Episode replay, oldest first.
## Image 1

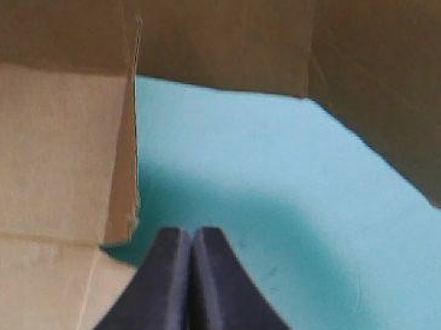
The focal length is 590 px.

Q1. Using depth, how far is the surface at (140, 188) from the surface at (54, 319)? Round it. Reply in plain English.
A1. 0.09 m

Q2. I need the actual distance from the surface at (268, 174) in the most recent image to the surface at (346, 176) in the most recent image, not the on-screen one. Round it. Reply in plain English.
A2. Roughly 0.05 m in a straight line.

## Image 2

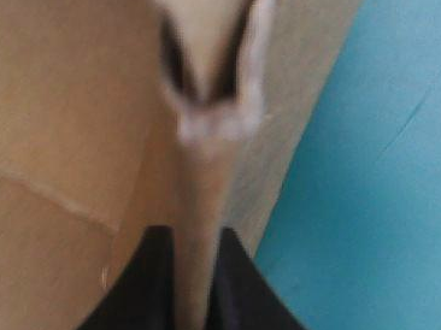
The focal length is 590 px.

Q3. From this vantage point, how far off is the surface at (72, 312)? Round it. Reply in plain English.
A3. Approximately 0.24 m.

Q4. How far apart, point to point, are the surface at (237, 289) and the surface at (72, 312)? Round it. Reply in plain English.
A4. It comes to 0.16 m.

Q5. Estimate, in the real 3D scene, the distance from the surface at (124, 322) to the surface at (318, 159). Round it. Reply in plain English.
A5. They're about 0.16 m apart.

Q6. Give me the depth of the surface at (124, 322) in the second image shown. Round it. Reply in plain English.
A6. Looks like 0.08 m.

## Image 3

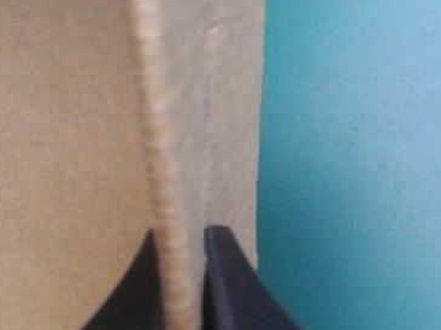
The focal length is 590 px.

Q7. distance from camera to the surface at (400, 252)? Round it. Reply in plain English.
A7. 0.36 m or so.

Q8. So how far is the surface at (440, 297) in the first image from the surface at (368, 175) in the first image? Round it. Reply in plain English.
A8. Roughly 0.07 m.

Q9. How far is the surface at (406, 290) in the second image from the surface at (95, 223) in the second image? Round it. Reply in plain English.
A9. I get 0.12 m.

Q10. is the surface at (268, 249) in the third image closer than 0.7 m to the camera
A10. Yes.

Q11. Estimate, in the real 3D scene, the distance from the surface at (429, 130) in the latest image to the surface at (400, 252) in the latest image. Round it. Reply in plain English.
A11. Around 0.07 m.

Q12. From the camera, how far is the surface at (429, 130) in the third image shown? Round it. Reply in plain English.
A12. It's 0.36 m away.

